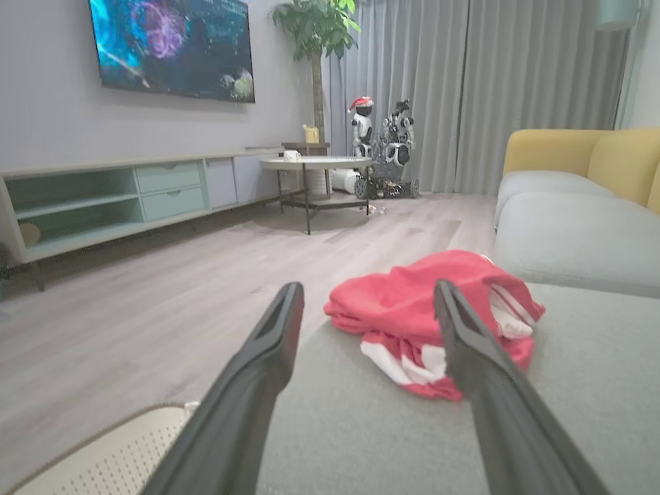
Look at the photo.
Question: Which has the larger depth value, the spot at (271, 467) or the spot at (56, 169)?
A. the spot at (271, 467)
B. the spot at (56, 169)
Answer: B

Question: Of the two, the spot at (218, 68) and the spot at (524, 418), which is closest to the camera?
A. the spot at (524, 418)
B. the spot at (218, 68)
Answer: A

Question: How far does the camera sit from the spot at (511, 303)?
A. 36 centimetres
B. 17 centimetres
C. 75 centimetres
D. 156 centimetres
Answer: A

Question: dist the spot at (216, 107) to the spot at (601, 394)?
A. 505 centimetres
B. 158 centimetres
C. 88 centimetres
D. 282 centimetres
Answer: D

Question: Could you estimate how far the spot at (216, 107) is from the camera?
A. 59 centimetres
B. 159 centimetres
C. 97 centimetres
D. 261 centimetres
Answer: D

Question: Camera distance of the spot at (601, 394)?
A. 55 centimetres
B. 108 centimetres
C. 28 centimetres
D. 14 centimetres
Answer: C

